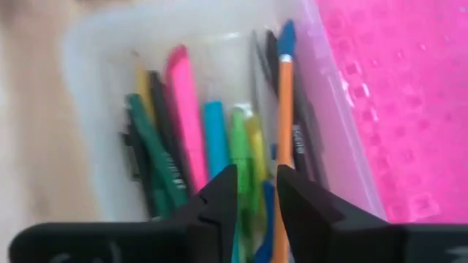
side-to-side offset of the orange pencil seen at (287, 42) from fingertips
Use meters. 0.021 meters right to line up with the orange pencil seen at (287, 42).
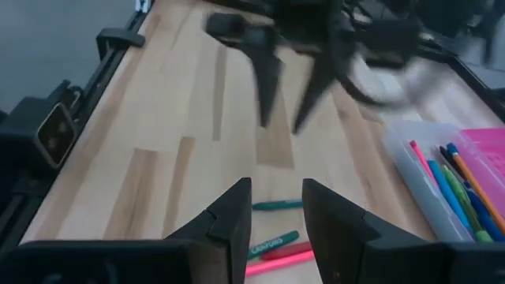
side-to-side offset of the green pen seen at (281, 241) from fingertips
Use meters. 0.015 meters right to line up with the green pen seen at (281, 241).
